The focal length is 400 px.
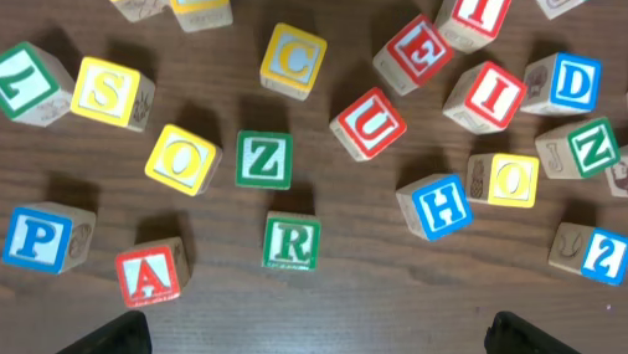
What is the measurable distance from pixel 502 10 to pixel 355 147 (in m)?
0.12

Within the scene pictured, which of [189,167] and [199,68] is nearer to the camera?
[189,167]

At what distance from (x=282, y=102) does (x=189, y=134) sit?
0.06 m

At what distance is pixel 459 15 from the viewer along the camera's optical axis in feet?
0.75

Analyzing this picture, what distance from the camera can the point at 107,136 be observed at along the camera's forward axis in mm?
238

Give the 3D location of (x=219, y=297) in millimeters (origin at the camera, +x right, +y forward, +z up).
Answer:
(-59, 246, -74)

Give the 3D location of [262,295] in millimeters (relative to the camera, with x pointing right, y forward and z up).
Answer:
(-32, 249, -74)

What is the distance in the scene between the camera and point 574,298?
0.27 m

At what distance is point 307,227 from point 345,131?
5.7cm

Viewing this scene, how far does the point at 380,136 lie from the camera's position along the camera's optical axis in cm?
22.5

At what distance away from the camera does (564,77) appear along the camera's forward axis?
23.7cm

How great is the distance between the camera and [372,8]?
0.837ft

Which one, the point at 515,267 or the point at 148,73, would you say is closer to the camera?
the point at 148,73

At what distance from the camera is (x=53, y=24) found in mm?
235

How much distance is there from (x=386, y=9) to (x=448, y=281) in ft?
0.59

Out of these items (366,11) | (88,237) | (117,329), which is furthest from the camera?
(366,11)

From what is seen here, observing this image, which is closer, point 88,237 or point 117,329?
point 117,329

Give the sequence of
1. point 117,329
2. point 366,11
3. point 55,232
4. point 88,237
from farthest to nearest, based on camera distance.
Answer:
point 366,11, point 88,237, point 55,232, point 117,329

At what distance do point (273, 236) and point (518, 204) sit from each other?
5.66 inches

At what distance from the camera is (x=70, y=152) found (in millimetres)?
236

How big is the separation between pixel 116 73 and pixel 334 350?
8.12 inches

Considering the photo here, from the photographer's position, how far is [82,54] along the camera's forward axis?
0.24 m

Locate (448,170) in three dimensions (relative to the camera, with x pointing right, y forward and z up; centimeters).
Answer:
(8.7, 26.1, 0.4)
